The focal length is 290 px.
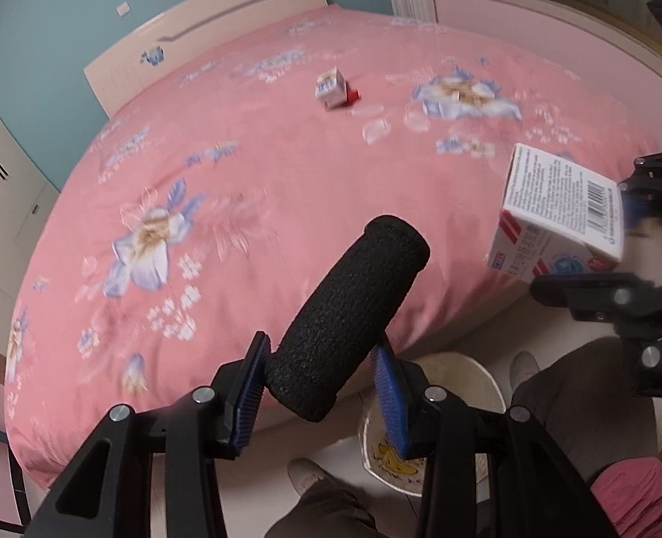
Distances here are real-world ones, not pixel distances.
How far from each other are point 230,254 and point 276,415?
1.549ft

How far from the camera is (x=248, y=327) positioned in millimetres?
266

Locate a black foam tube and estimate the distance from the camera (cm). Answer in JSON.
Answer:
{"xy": [351, 318], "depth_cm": 10.3}

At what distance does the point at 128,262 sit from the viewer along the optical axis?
1.333 feet

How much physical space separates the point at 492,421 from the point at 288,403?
66 mm

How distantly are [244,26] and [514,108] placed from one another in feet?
6.406

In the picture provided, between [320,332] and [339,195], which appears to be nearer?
[320,332]

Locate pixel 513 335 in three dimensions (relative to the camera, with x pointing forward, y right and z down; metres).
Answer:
(0.673, 0.499, 0.181)

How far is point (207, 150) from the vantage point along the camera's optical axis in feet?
1.649

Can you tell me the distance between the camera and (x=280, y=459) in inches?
25.50

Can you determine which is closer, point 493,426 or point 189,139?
point 493,426

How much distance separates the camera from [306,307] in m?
0.109

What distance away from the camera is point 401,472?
0.447 meters

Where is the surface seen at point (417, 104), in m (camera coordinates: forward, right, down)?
(0.424, 0.149, -0.279)

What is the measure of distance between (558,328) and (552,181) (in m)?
0.814

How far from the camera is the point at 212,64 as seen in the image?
3.807 ft

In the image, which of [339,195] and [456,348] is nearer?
[339,195]

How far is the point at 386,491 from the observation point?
560 mm
